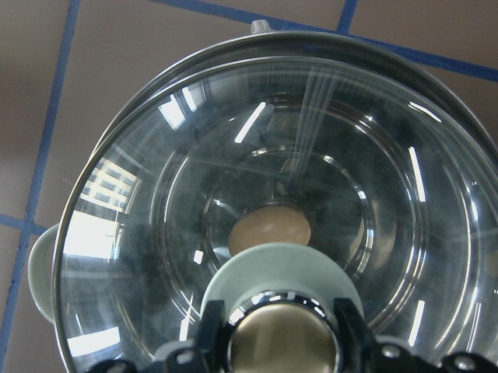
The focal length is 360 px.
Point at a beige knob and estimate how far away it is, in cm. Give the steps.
Position in the image: (281, 337)
Endpoints: (232, 338), (334, 338)
Size in the image = 334 - 232 = 102 px
Physical size ~ 3.6 cm
Distance = focal length * physical size / size in the image = 360 * 3.6 / 102 = 12.7 cm
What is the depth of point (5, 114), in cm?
34.3
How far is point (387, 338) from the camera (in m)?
0.114
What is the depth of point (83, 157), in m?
0.337
